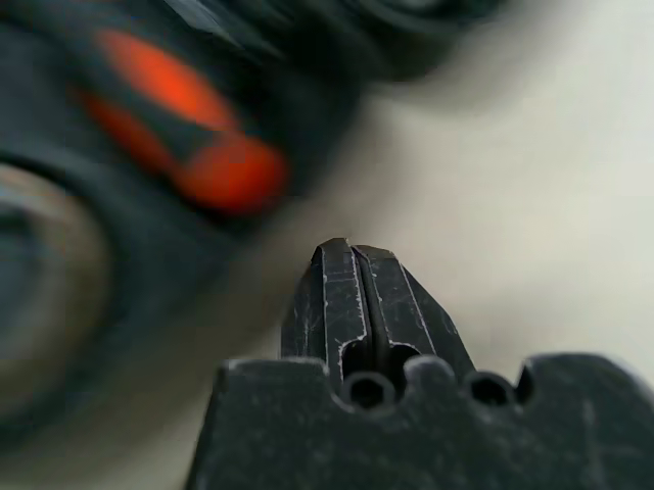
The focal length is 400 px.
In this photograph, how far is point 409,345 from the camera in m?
0.064

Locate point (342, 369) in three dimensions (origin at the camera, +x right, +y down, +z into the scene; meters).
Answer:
(0.003, 0.019, 0.061)

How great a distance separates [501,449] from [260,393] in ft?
0.103

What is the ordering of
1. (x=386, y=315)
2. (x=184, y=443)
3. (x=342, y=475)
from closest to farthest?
(x=342, y=475)
(x=386, y=315)
(x=184, y=443)

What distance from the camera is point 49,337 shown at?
8.9 centimetres

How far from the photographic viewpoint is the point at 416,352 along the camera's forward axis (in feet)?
0.207

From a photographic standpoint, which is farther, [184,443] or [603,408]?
[184,443]

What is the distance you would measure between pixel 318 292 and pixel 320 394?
0.070 feet

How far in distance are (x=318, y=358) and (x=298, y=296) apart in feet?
0.058

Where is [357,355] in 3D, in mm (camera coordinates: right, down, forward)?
(5, 18, 65)

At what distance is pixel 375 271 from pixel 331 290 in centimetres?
1.1

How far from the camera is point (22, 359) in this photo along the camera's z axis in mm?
87

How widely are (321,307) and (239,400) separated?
0.069ft

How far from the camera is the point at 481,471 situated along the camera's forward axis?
1.81 inches

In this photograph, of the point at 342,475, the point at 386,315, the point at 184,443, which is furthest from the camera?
the point at 184,443

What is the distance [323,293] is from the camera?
0.073 m

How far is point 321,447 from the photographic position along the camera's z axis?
0.161 feet

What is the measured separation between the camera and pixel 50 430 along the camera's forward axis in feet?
0.300

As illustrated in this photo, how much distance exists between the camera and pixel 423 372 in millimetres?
61

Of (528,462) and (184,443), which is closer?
(528,462)

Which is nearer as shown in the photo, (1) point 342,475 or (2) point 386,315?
(1) point 342,475

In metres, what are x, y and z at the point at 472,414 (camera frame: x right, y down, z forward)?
(0.019, 0.022, 0.053)
